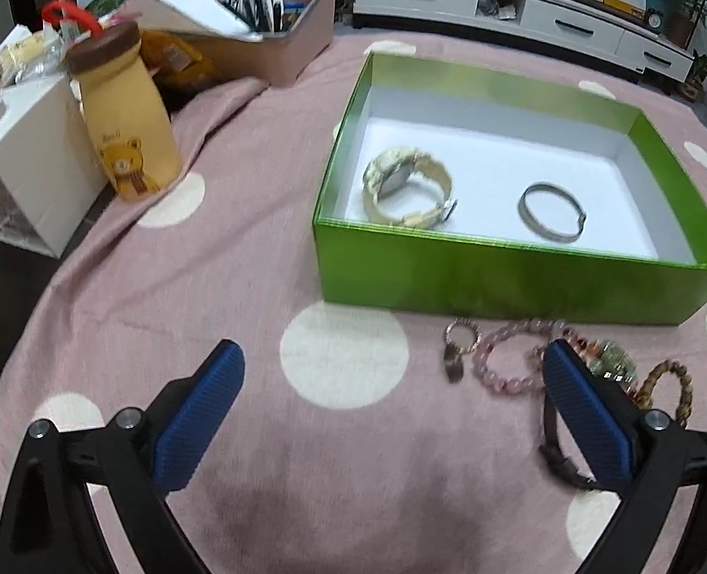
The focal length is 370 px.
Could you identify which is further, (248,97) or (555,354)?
(248,97)

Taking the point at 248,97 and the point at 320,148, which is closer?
the point at 320,148

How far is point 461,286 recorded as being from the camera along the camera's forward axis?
188 mm

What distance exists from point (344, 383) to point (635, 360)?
194 millimetres

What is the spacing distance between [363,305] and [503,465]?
0.403 ft

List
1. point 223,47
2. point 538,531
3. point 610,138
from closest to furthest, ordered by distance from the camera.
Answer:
1. point 538,531
2. point 610,138
3. point 223,47

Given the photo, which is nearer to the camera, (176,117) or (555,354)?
(555,354)

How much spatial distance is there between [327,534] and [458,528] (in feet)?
0.21

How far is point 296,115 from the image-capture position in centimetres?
33.0

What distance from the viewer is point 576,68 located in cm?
44.2

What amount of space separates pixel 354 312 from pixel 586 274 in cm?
13.3

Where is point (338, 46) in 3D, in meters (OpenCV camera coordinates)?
(-0.028, -0.325, 0.427)

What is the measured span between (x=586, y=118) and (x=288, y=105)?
11.86 inches

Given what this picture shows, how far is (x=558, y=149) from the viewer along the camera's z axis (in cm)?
30.9

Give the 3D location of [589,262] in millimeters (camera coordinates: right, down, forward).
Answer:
(116, -9, 156)

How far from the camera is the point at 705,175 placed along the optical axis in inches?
12.26

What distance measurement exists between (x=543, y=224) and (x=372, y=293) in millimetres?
153

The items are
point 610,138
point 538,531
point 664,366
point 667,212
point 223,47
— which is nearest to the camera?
point 538,531

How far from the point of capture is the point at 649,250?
0.24m

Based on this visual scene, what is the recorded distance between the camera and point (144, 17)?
9.02 inches

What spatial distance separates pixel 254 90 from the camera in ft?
1.11

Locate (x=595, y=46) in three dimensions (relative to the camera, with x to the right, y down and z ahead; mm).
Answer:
(1252, -1226, 1298)

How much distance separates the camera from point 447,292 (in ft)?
0.64
